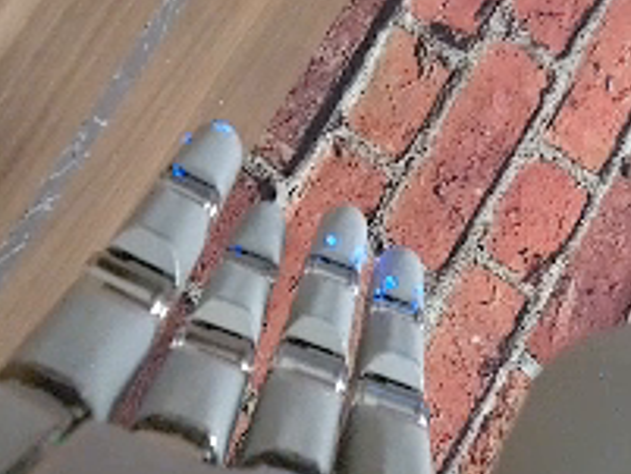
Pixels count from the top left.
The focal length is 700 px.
Operator: Depth to the point at [626, 262], please. Give it in mm. Leave out the unit.
Robot: 535
Operator: Which is the closer of the two, the point at [127, 70] or the point at [419, 196]?
Robot: point at [127, 70]
Operator: The point at [1, 180] closer than 300 mm to the lens?
Robot: yes
Operator: What distance is the point at [566, 86] from the camera at? Give it in mm. Leave out the unit.
Robot: 557
Operator: Would the point at [293, 92] be more than 1000 mm from the camera in this shot?
Robot: no
Operator: What's the camera depth reading for the point at [293, 76]? Give it in mm. Leave out the unit.
Robot: 534
